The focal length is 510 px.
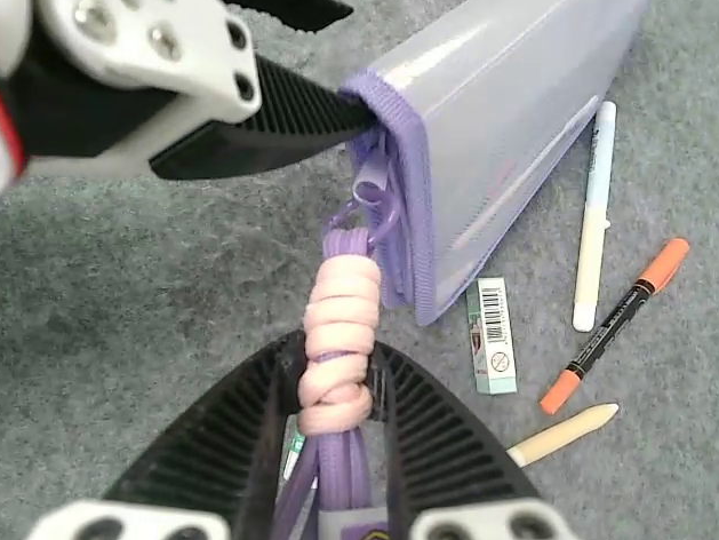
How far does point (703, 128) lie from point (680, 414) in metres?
0.19

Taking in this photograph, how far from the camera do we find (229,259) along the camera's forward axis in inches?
9.74

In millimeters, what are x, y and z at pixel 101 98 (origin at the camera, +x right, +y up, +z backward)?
(-41, 27, -84)

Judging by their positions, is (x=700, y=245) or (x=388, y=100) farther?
(x=700, y=245)

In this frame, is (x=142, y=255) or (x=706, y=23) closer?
(x=142, y=255)

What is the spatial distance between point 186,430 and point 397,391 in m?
0.04

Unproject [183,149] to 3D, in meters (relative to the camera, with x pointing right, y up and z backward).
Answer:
(-0.035, 0.024, -0.103)

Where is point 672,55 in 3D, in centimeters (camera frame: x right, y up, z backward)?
(21.2, 14.5, -34.4)

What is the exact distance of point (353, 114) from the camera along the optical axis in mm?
142

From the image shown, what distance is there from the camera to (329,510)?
108 millimetres

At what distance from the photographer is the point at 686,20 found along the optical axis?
0.35 m

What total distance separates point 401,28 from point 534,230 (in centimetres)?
13.7

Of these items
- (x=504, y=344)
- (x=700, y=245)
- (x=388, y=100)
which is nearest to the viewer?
(x=388, y=100)

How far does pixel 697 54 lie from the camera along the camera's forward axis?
1.151 ft

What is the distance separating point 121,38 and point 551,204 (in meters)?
0.27

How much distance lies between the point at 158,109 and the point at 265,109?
0.03 metres

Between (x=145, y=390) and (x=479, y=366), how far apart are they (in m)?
0.16

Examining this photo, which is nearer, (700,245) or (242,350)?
(242,350)

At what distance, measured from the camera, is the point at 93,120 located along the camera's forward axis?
0.287ft

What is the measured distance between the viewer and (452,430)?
9.5 centimetres

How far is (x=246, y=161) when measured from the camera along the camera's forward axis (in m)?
0.12

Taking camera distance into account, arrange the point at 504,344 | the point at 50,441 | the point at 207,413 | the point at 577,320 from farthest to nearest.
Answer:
the point at 577,320, the point at 504,344, the point at 50,441, the point at 207,413

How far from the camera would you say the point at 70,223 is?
0.23 meters
